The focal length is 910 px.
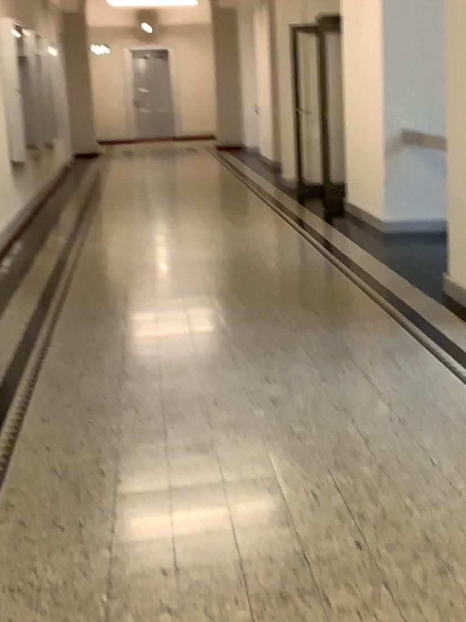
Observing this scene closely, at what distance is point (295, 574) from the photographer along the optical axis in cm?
281

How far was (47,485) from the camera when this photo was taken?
354cm

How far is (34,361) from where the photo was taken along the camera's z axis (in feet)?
16.7

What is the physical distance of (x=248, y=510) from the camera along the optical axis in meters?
3.23

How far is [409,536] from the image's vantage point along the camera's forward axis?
2980 mm

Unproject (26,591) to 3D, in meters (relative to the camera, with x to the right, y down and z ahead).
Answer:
(-0.61, 0.82, 2.83)

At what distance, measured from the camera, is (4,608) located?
2.75 m

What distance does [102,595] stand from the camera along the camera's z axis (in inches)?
109

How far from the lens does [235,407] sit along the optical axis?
4216 millimetres

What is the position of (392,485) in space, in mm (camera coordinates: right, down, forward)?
(582, 627, 3356)

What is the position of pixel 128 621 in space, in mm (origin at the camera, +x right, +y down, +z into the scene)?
(-285, 852, 2632)

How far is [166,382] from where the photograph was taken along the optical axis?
15.1 feet
